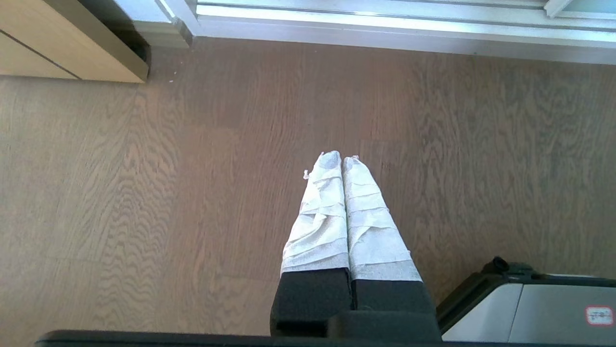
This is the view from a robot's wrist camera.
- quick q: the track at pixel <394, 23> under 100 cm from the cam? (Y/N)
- Y.
